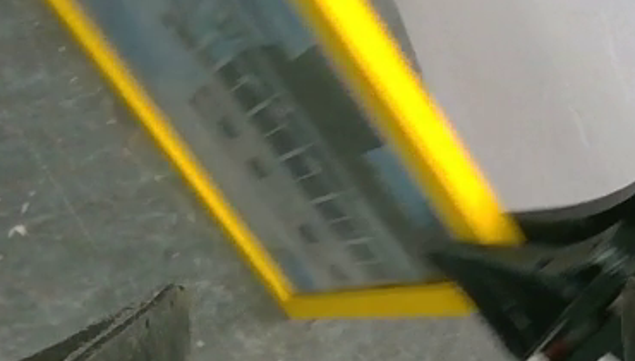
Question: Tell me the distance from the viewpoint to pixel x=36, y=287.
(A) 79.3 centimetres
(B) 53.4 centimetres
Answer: B

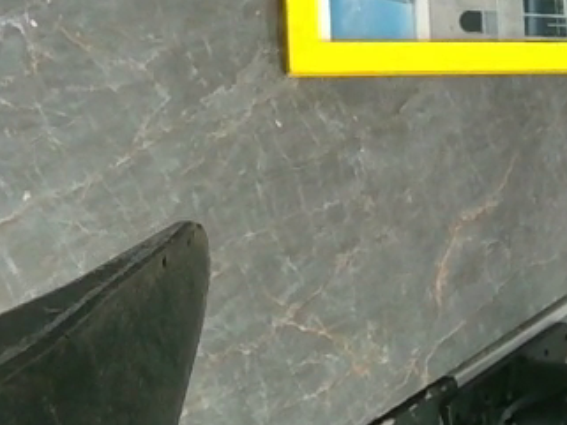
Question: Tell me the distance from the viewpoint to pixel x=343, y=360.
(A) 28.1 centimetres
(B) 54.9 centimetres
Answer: B

